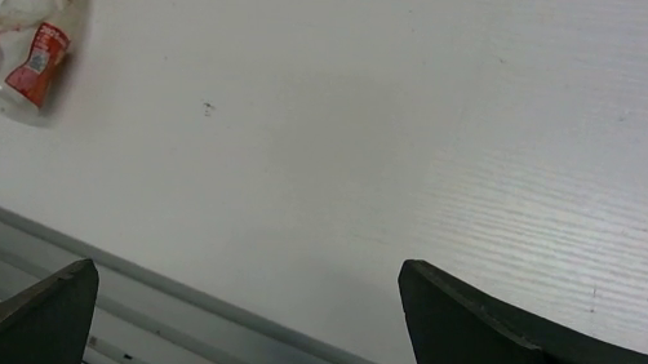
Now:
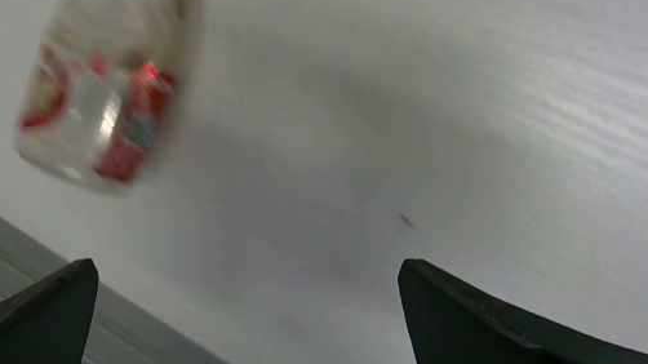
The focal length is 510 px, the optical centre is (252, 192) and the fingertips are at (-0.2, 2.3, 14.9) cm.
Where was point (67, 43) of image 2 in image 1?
[0, 23]
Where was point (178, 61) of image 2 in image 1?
[71, 31]
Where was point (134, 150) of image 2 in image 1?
[35, 72]
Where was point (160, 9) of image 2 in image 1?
out of view
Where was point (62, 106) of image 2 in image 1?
out of view
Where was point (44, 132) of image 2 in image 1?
out of view
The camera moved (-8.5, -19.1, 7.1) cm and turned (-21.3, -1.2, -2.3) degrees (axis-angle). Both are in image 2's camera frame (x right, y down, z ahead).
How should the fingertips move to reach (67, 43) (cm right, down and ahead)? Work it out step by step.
Same point in image 1: (0, 23)
Lens distortion: small
With the camera's turn undone = (0, 23) rotated by (21.3, 1.2, 2.3) degrees = (-31, -240)
Parallax in y = -240 - 43 = -283 px
Pixels from centre = -240 - 192 = -432 px
Depth = (focal length * move down - pixels from centre * move ahead) / parallax = (510 * (-19.1) - (-432) * 7.1) / (-283) = (-9741 - (-3067.2)) / (-283) = -6673.8 / (-283) = 23.6 cm
Right of the camera = (x - centre x) * depth / focal length = (67 - 252) * 23.6 / 510 = -8.6 cm
Down from the camera = (y - centre y) * depth / focal length = (43 - 192) * 23.6 / 510 = -6.9 cm
Offset = (right, down, depth) - fingertips = (-8.6, -6.9, 23.6) - (-0.2, 2.3, 14.9) = (-8.4, -9.2, 8.7) cm
Between the fingers? no
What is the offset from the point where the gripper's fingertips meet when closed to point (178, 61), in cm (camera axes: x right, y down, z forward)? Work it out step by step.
Same point in image 1: (71, 31)
Lens distortion: small
With the camera's turn undone = (71, 31) rotated by (21.3, 1.2, 2.3) degrees = (56, -225)
Parallax in y = -225 - 61 = -286 px
Pixels from centre = -225 - 192 = -417 px
Depth = (focal length * move down - pixels from centre * move ahead) / parallax = (510 * (-19.1) - (-417) * 7.1) / (-286) = (-9741 - (-2960.7)) / (-286) = -6780.3 / (-286) = 23.7 cm
Right of the camera = (x - centre x) * depth / focal length = (178 - 252) * 23.7 / 510 = -3.4 cm
Down from the camera = (y - centre y) * depth / focal length = (61 - 192) * 23.7 / 510 = -6.1 cm
Offset = (right, down, depth) - fingertips = (-3.4, -6.1, 23.7) - (-0.2, 2.3, 14.9) = (-3.2, -8.4, 8.8) cm
Between the fingers? no
